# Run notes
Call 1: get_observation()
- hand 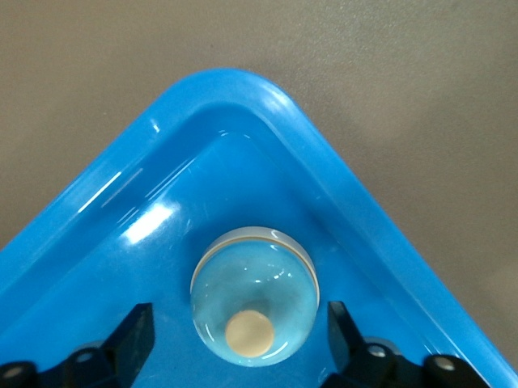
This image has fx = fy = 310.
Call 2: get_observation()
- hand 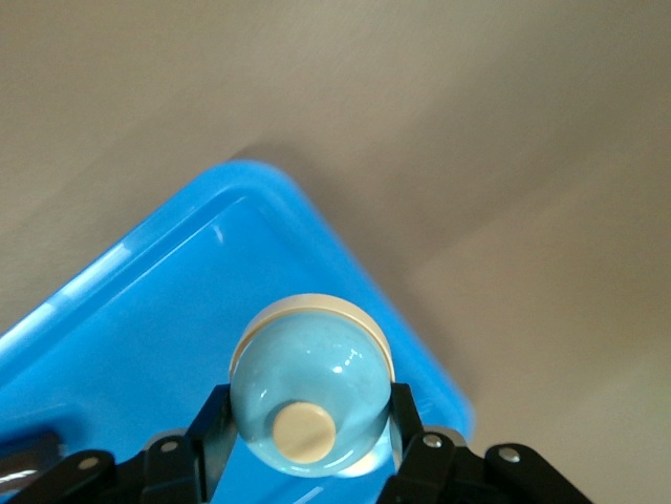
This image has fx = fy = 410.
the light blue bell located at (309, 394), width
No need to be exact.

5 cm

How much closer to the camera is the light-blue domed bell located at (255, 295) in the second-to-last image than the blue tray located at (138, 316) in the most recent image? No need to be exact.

13 cm

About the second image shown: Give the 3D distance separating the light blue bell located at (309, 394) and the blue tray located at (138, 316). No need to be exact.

18 cm

